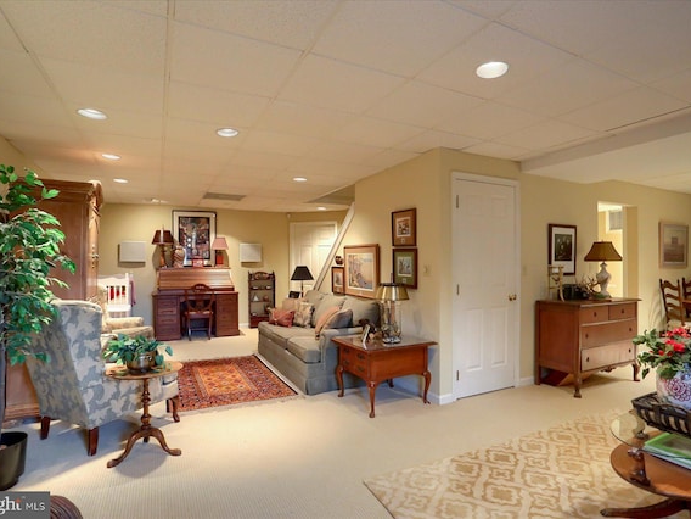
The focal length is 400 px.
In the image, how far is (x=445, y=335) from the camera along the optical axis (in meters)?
3.83

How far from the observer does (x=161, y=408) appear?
12.4ft

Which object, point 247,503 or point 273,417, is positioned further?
point 273,417

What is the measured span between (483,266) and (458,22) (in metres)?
2.69

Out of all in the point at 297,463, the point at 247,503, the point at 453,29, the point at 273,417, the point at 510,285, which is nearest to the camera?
the point at 453,29

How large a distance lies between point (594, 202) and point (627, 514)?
3911mm

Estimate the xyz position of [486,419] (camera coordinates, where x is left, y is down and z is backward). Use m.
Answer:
(-1.21, 1.37, -3.41)

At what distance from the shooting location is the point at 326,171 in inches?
186

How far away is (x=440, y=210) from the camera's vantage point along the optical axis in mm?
3783

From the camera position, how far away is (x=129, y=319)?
207 inches

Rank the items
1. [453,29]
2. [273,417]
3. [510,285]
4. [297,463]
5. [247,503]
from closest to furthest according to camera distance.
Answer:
[453,29], [247,503], [297,463], [273,417], [510,285]

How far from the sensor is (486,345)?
4102 mm

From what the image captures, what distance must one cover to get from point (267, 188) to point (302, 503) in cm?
438

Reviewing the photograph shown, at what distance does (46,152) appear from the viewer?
156 inches

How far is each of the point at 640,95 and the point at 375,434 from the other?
3044 millimetres

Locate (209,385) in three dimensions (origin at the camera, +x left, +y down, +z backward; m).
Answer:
(1.47, 1.37, -4.40)

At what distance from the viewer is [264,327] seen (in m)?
5.54

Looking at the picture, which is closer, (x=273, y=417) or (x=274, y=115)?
(x=274, y=115)

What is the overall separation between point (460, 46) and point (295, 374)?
3480 millimetres

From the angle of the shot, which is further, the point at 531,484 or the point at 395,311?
the point at 395,311

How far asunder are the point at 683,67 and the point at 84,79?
3439mm

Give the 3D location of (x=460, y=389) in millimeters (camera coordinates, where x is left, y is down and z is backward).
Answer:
(-1140, 1284, -3947)

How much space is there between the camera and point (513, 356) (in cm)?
430
